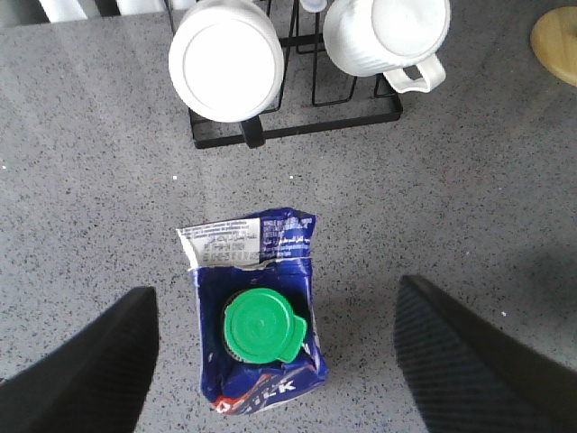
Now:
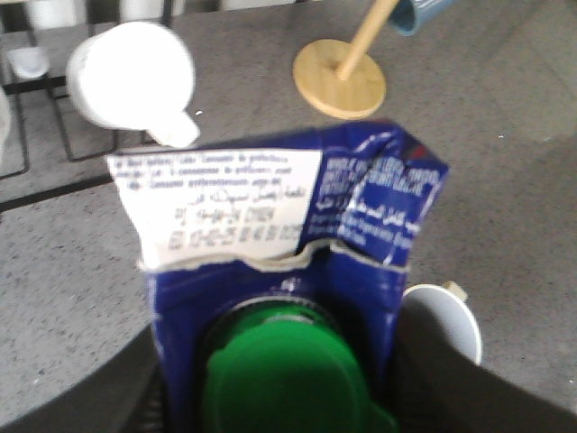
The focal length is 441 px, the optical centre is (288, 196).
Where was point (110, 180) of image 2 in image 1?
[343, 127]
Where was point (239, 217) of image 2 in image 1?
moved
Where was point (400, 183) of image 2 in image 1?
moved
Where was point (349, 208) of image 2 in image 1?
moved
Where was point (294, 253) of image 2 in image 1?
moved
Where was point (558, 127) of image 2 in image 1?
out of view
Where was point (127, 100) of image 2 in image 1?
[389, 34]
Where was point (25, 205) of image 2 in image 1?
[274, 137]
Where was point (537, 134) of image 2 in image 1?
out of view
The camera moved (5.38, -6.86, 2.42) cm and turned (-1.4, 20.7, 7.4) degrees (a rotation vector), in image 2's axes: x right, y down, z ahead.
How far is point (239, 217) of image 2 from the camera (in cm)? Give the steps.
Same point in image 1: it moved, so can't triangulate
Estimated depth ≈ 7.5 cm
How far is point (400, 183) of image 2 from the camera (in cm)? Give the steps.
Same point in image 1: it moved, so can't triangulate
Estimated depth ≈ 7.6 cm
